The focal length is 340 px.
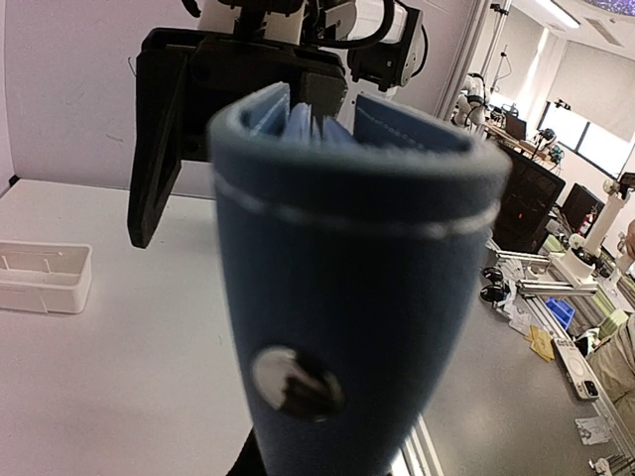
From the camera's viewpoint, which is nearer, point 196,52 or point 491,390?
point 196,52

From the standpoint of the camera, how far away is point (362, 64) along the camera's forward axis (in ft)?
1.515

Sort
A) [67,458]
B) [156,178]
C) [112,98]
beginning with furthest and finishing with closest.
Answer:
[112,98] > [67,458] > [156,178]

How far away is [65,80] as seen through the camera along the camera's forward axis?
1.838 ft

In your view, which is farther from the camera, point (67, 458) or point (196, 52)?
point (67, 458)

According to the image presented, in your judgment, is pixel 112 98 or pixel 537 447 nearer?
pixel 537 447

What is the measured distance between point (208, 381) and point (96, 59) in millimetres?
660

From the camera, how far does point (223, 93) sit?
0.148 meters

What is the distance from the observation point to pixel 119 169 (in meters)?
0.704

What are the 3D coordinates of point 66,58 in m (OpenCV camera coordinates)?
(-0.517, -0.373, 0.533)

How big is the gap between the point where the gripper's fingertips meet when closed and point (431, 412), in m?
0.423

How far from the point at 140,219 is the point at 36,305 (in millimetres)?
445

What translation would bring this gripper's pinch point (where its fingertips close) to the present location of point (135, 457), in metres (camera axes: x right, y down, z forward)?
(-0.191, 0.197, 0.191)

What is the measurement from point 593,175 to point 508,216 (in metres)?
3.475

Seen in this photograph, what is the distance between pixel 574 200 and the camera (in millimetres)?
3552

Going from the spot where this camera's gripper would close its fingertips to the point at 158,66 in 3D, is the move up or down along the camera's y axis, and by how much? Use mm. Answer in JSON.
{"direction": "up", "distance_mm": 121}

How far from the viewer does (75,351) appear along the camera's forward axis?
1.194 feet

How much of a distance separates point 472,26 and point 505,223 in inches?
57.15

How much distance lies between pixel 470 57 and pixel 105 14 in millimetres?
810

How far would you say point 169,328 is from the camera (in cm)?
44.6

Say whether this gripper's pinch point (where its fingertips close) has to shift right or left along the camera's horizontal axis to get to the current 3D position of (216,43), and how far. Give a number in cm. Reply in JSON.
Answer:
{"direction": "left", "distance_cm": 4.4}

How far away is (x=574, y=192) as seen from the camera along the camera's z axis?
3.544 meters

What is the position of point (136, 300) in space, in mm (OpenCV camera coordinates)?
(-263, 105, 468)

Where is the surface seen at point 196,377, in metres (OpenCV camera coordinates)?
(-0.144, 0.188, 0.396)

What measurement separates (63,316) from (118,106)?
0.461 meters

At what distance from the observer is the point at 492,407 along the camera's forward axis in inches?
17.20

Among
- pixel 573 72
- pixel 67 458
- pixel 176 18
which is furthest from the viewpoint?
pixel 573 72
